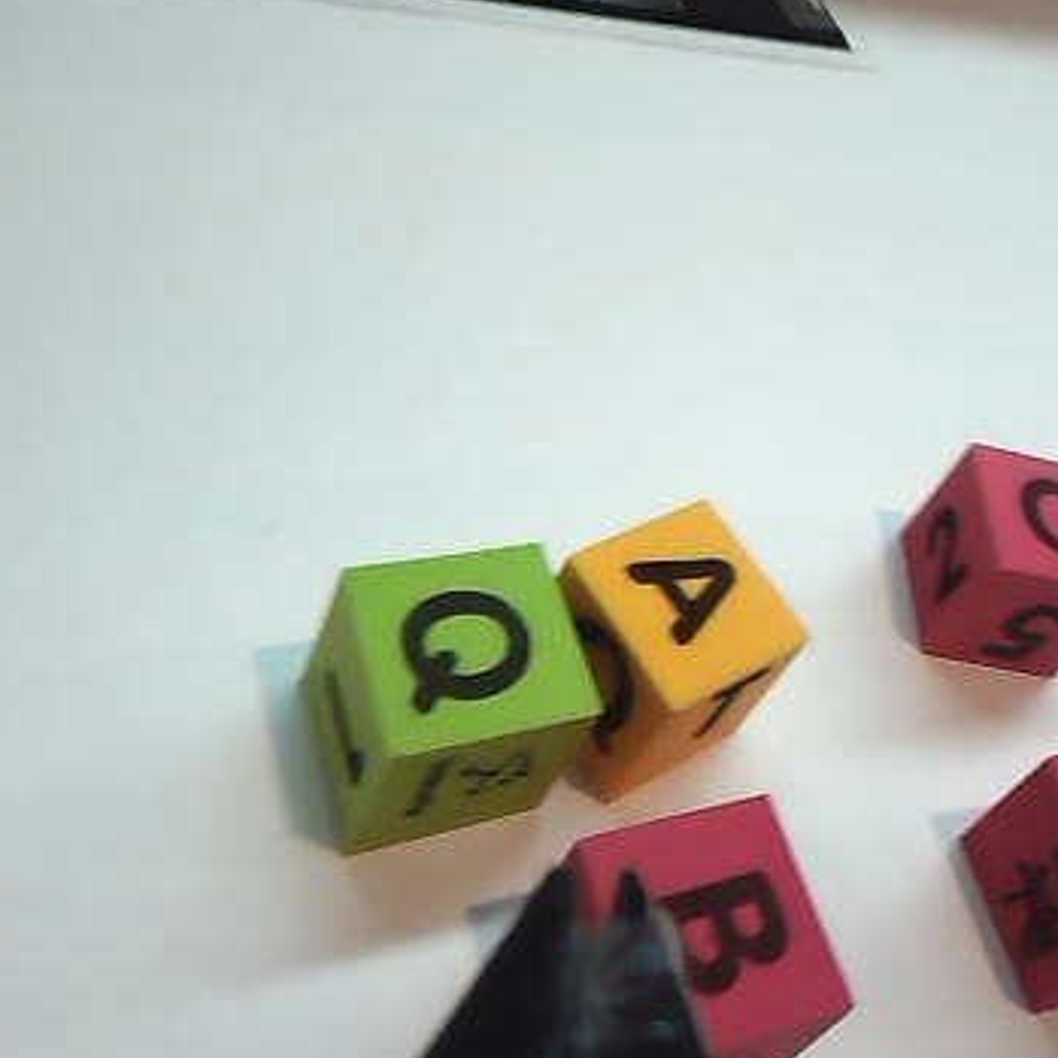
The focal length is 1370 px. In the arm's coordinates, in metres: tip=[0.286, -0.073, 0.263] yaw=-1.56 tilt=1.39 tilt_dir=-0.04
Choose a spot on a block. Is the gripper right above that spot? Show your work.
Block: pixel (680, 641)
Where the gripper would land: below the picture
Error right in the picture ≈ 0.053 m
Error up in the picture ≈ 0.175 m
Picture right, in the arm's axes = (cos(yaw), sin(yaw)) = (cos(-1.56), sin(-1.56)) = (0.011, -1.000)
Picture up, in the arm's axes = (-sin(yaw), cos(yaw)) = (1.000, 0.011)
Move = error right × picture right + error up × picture up = 0.053 × (0.011, -1.000) + 0.175 × (1.000, 0.011) = (0.176, -0.051) m
Target = tip + move = (0.286, -0.073) + (0.176, -0.051) = (0.462, -0.124) m
Distance to move = √(0.176² + (-0.051)²) = 0.183 m
Lined up (within 0.02 m)? 0.183 ≥ 0.02, so no
